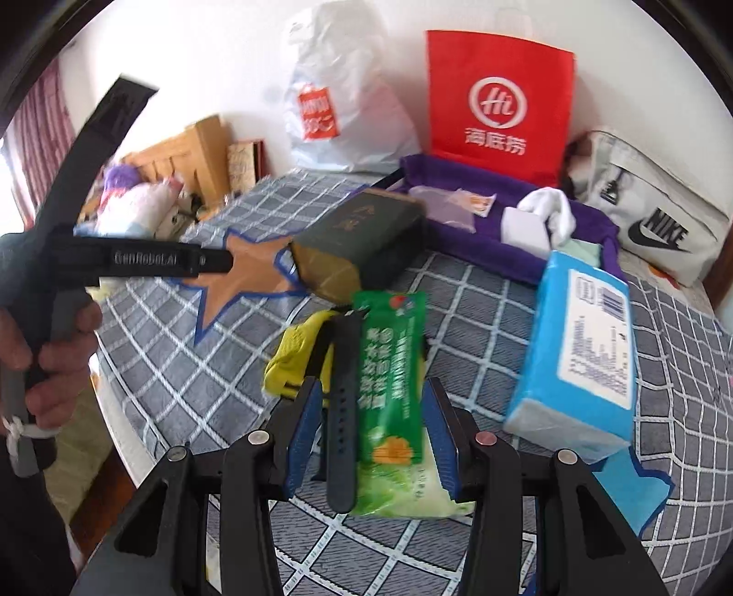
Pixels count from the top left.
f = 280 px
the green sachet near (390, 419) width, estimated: 3.6 cm.
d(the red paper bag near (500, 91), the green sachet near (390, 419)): 44.3 cm.
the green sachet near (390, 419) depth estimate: 15.5 cm.
